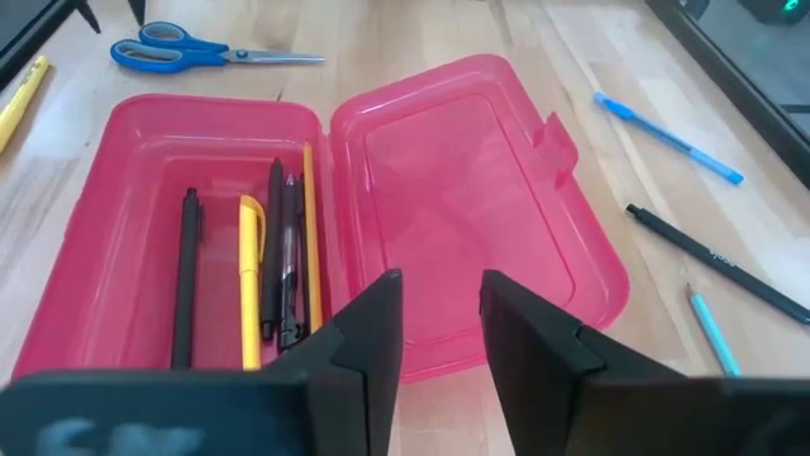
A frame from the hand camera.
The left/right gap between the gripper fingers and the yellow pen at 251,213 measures 4.4in to the left.
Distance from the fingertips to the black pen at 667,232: 11.0in.
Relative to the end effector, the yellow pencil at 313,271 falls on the left.
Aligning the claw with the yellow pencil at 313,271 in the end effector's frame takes 2.6in to the left and 2.3in down.
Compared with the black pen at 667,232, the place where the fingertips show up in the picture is lower.
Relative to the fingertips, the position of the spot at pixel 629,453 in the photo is lower.
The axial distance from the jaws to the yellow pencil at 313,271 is 5.2in.
